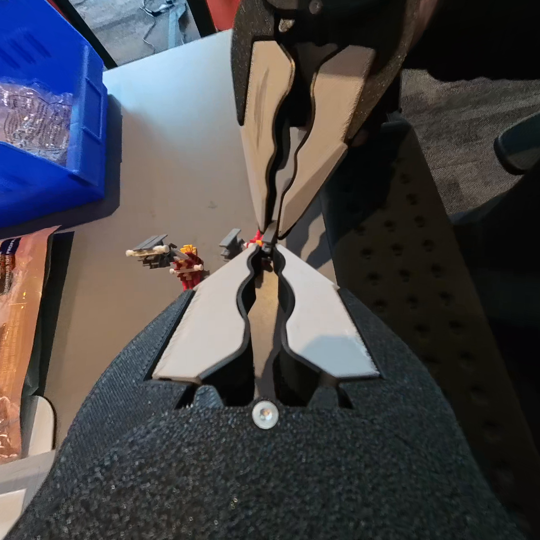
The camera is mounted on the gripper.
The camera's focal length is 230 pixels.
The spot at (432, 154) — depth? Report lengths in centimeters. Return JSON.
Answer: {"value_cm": 97.5}
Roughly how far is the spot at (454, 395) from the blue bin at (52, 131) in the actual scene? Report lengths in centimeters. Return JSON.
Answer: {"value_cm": 48.1}
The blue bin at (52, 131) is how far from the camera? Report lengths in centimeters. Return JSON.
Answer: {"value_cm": 27.6}
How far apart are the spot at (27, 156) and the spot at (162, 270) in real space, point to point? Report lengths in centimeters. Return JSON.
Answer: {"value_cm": 14.9}
